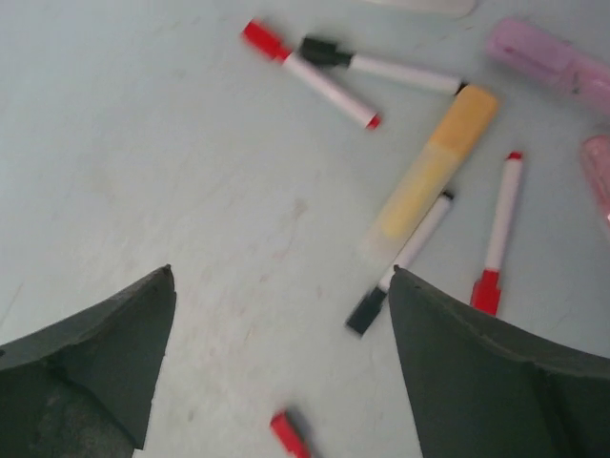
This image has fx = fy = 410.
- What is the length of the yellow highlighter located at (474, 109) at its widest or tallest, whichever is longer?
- 11.4 cm
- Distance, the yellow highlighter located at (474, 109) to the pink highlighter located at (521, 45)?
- 4.6 cm
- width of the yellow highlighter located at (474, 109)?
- 2.2 cm
